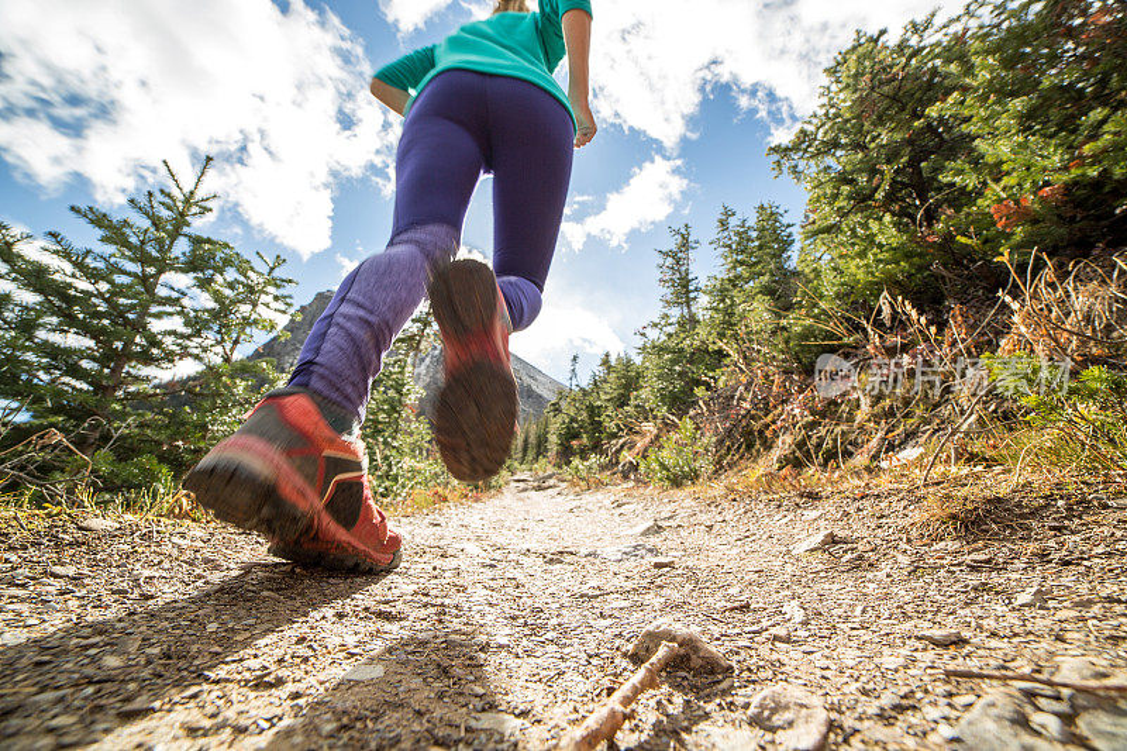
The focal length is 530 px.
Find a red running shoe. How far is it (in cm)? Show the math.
Position in the image: (472, 371)
Edges: (467, 258), (478, 478)
Apparent span = √((478 - 467)² + (478 - 258)²) = 220 px
Real span ≈ 26.0 cm
Depth = focal length · real span / apparent span = 530 · 26.0 / 220 = 62.6 cm
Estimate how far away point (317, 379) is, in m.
0.54
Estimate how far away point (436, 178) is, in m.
0.74
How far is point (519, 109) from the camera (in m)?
0.79
